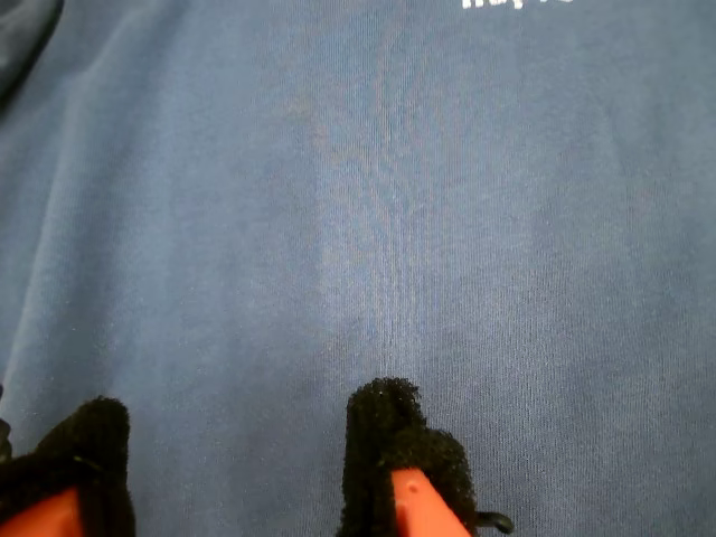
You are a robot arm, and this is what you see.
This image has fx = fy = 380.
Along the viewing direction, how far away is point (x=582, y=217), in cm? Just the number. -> 11.1
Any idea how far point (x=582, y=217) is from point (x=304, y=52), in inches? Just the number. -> 4.1
